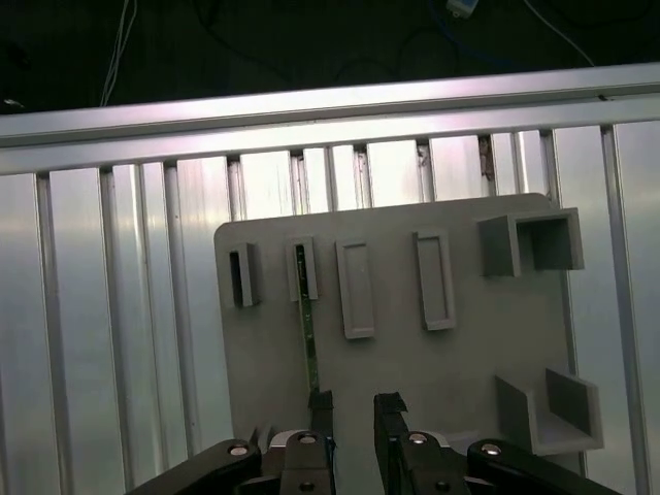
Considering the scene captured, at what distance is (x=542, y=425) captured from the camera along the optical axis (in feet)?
0.746

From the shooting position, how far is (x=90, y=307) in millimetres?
251

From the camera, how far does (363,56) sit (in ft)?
3.541

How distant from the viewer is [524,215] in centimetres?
21.1

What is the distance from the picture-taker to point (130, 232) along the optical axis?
0.253 meters

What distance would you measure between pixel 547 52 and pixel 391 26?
0.427 m

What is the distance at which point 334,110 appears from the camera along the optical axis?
10.10 inches

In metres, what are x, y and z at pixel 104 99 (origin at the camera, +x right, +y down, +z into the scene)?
(-0.604, -0.411, 1.083)

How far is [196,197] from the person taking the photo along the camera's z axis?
25.4 centimetres

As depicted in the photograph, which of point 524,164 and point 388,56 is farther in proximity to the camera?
point 388,56

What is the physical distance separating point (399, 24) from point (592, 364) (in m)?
1.073

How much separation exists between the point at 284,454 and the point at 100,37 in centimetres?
131.7

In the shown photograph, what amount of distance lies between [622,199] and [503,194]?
0.077 m

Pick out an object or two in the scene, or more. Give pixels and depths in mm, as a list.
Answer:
- ram stick [307, 330]: 237 mm
- grey tray [475, 361]: 246 mm
- ribbed metal bench [102, 361]: 250 mm
- slotted holder [301, 270]: 226 mm
- box-shaped blocks [530, 241]: 250 mm

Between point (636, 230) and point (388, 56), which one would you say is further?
point (388, 56)

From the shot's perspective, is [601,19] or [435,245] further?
[601,19]

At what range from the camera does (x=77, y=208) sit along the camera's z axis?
25.2 centimetres

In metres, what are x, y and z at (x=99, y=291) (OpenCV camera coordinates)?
(-0.143, 0.024, 0.251)
